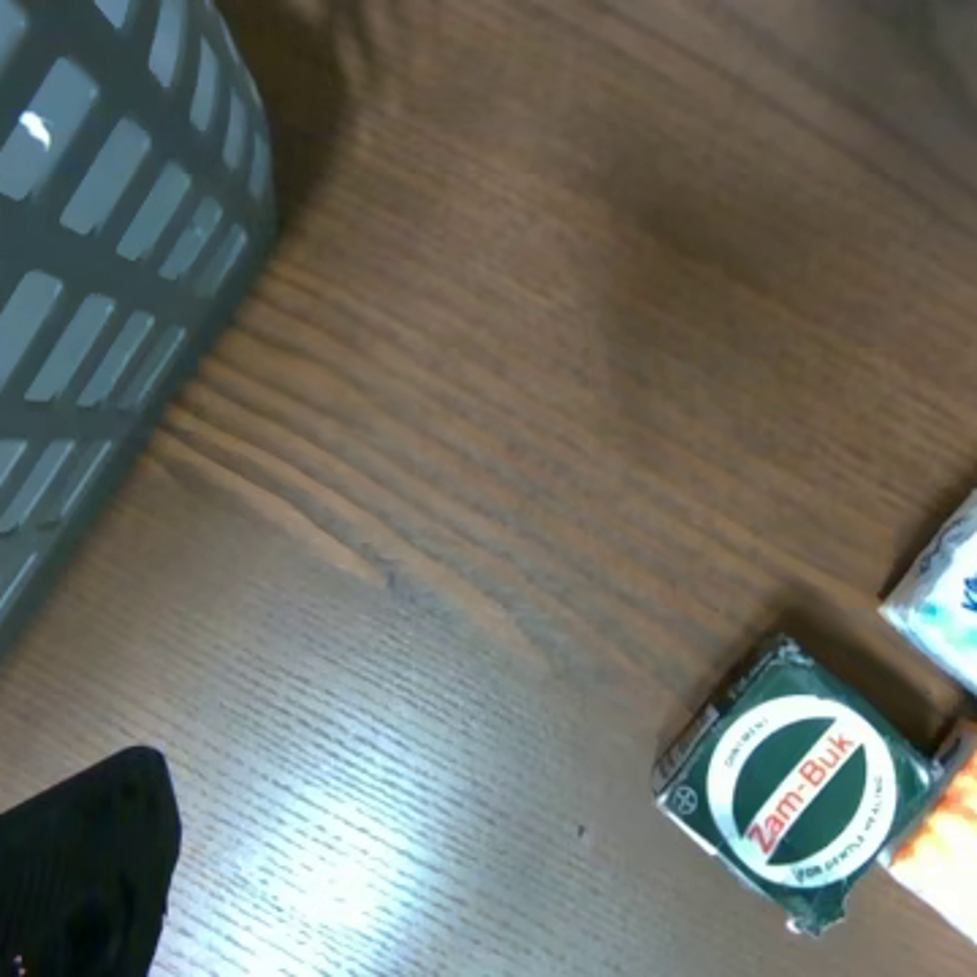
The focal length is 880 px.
width of the green Zam-Buk tin: 0.067 m.
